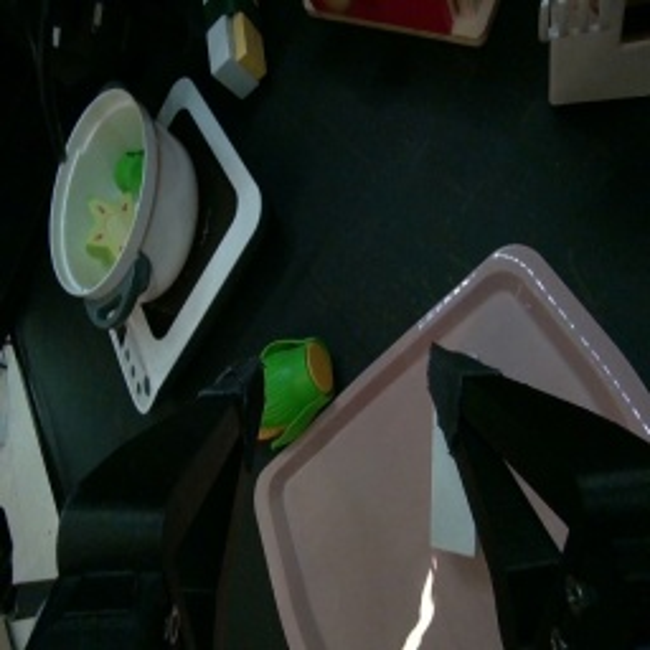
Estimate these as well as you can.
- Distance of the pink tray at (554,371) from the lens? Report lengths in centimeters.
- 19.0 cm.
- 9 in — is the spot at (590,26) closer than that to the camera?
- Yep.
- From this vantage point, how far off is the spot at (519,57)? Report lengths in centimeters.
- 22.3 cm.
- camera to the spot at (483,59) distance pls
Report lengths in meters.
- 0.234 m.
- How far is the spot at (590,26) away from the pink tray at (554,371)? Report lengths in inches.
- 4.3 in.
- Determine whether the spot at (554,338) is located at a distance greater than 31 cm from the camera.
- Nope.
